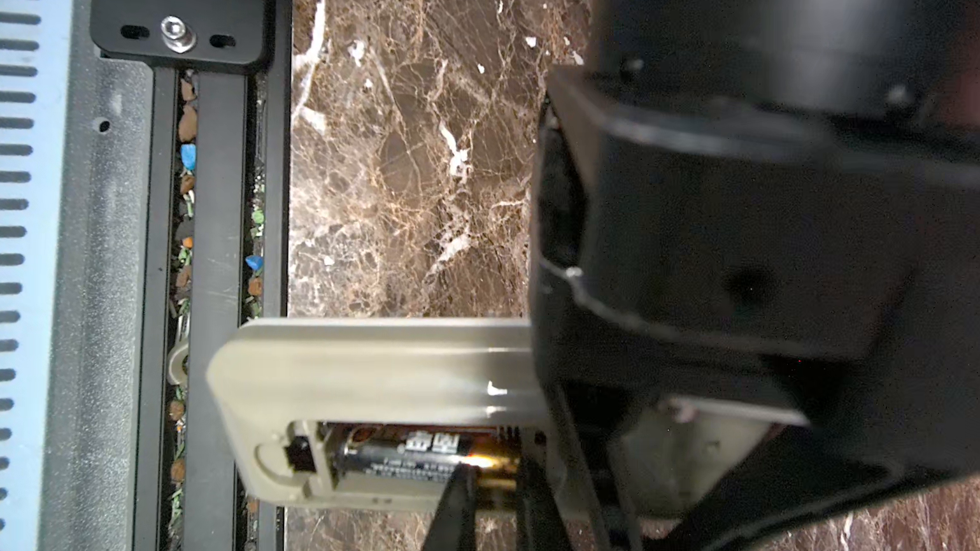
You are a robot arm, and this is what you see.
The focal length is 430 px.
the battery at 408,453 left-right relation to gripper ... left
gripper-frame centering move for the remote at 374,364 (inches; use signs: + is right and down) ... -0.9, -1.0
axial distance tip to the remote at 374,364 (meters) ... 0.009
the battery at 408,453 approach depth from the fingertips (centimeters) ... 0.6
